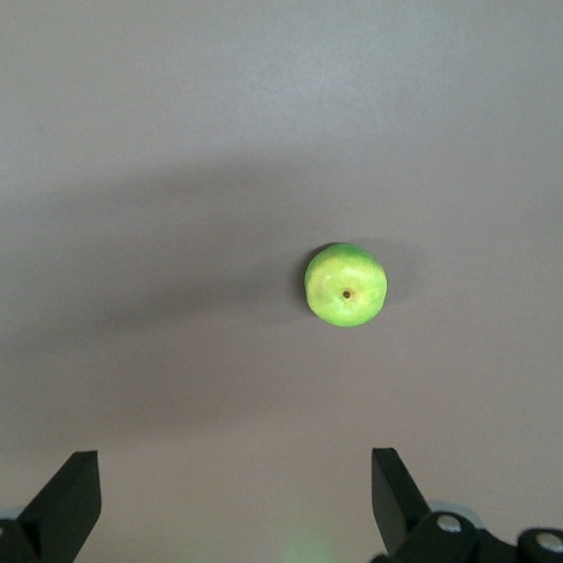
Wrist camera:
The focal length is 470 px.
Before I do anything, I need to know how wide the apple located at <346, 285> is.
8.3 centimetres
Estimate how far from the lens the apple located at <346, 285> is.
44.4 centimetres
